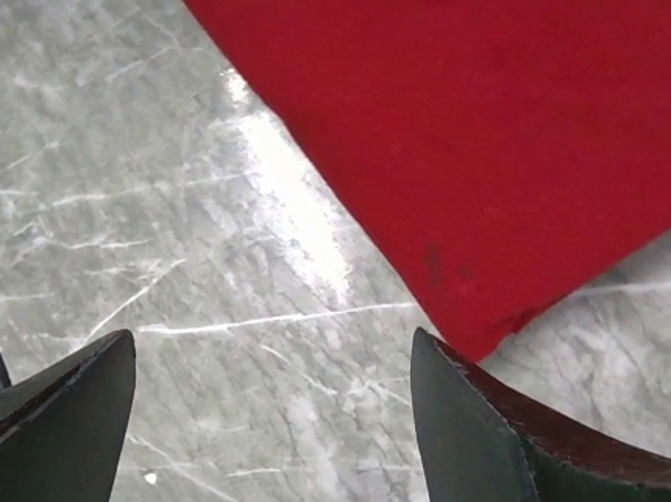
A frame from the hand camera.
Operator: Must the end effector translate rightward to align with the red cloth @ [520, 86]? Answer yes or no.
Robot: yes
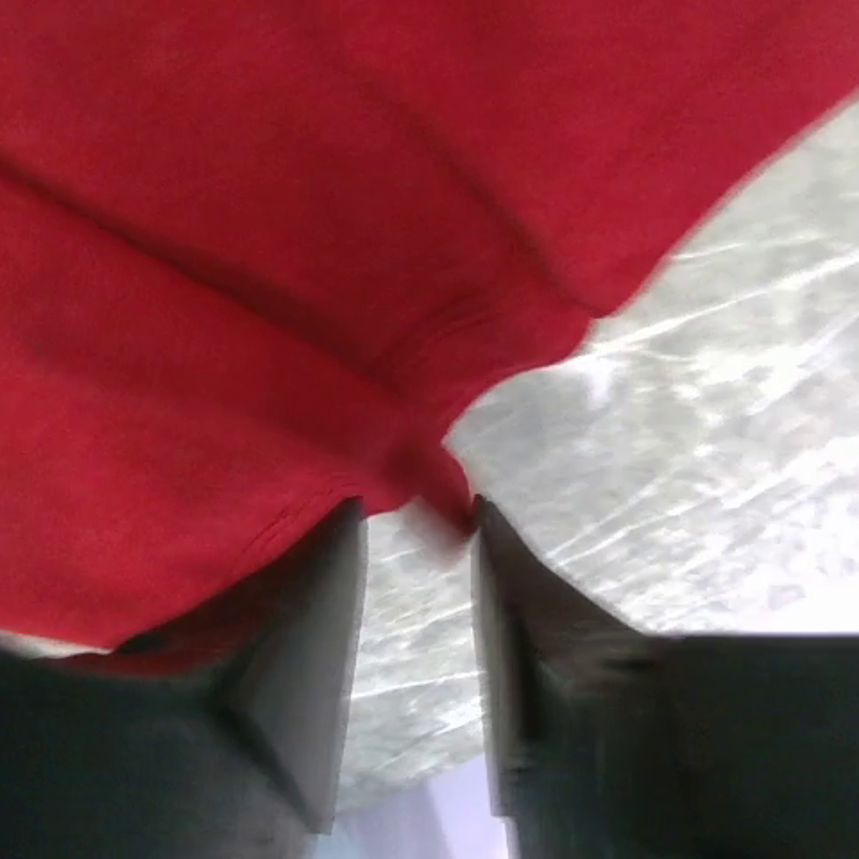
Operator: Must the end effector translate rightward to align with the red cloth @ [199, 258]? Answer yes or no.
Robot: no
